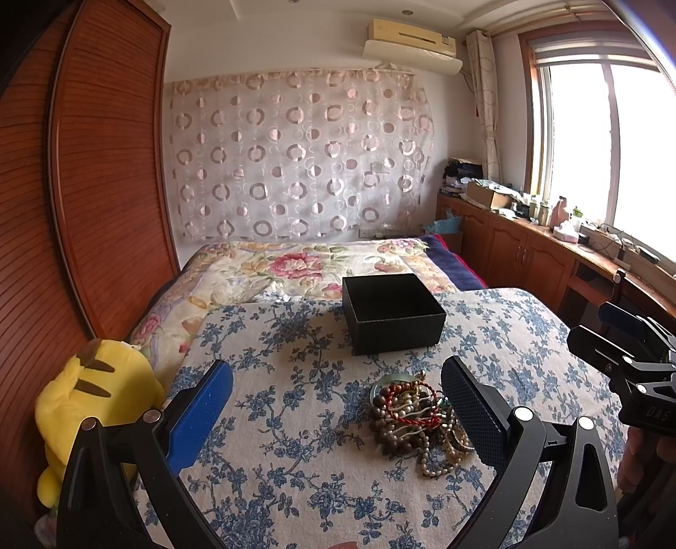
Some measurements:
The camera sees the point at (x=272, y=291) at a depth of 1.003 m.
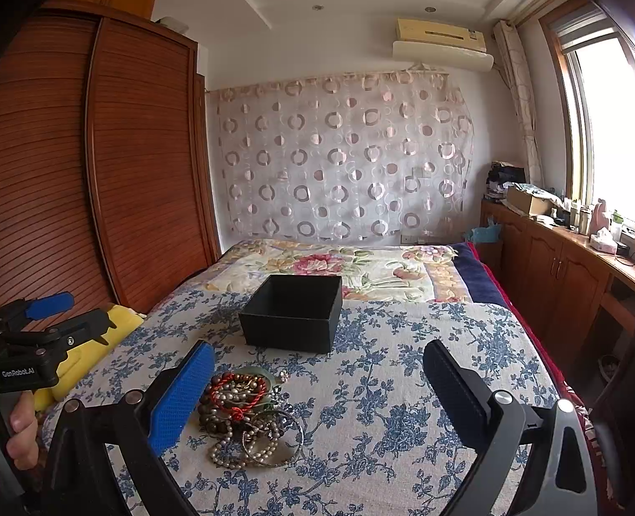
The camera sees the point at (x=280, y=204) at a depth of 2.248 m.
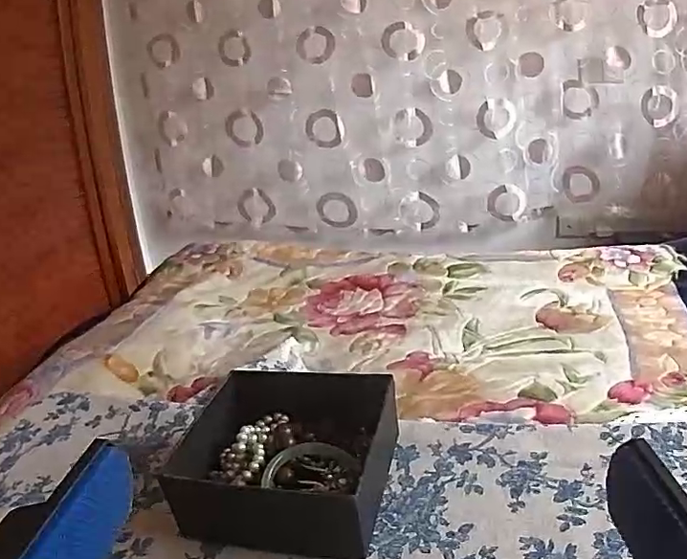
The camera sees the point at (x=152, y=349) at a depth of 1.124 m.
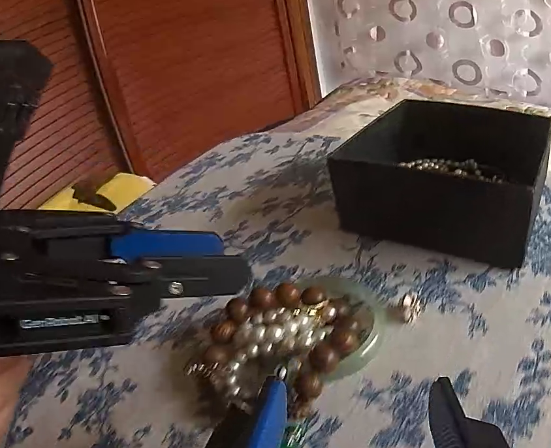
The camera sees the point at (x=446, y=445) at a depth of 0.081 m.
